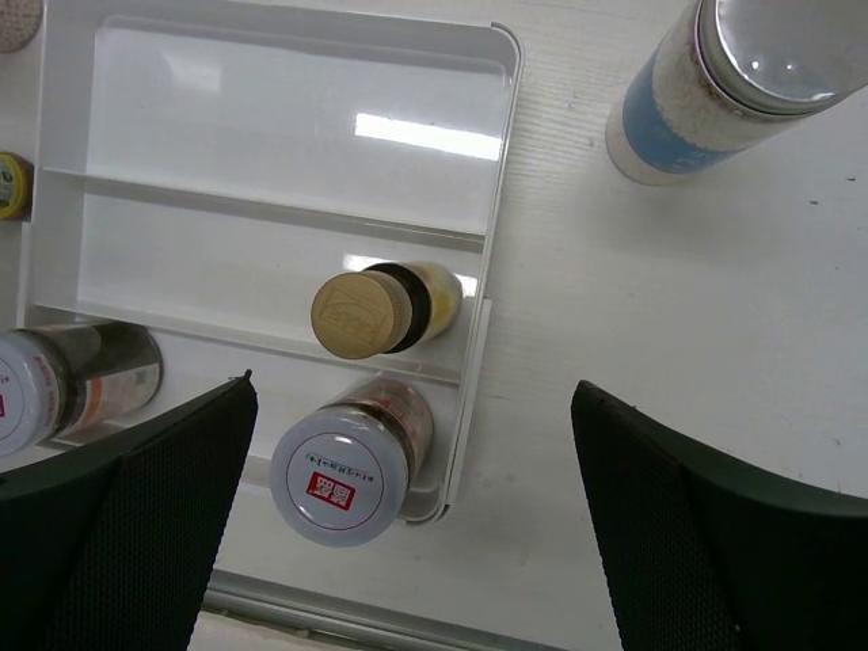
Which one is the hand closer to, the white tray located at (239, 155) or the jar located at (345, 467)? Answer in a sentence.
Of the white tray and the jar located at (345, 467), the manipulator's fingertips sit nearer to the jar.

